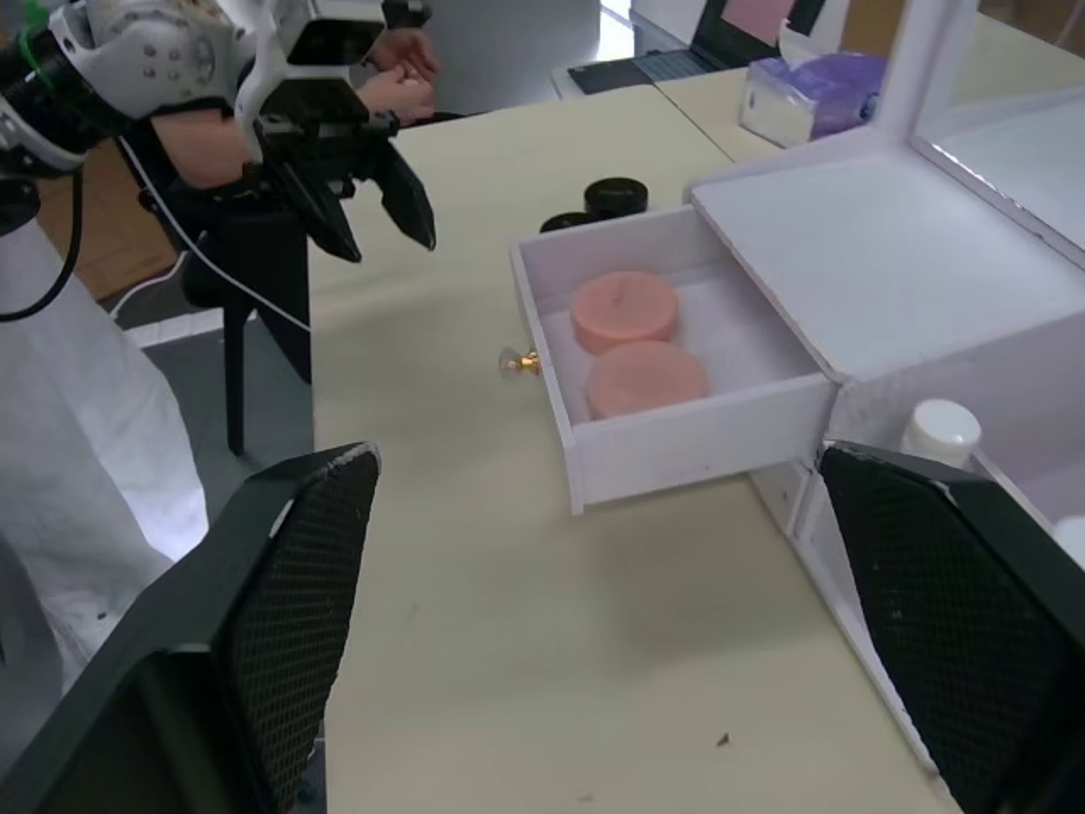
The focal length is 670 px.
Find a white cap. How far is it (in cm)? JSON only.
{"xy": [943, 433], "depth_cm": 23.5}
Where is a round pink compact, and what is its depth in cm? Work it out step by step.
Position in the image: (628, 306)
Edges: (572, 320), (676, 299)
Apparent size = sqrt((676 - 572)**2 + (320 - 299)**2) = 106 px
Real size ~ 5.4 cm
Depth = focal length * real size / apparent size = 670 * 5.4 / 106 = 34.1 cm
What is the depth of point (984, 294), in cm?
26.9
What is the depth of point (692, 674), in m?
0.294
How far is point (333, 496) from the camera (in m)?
0.081
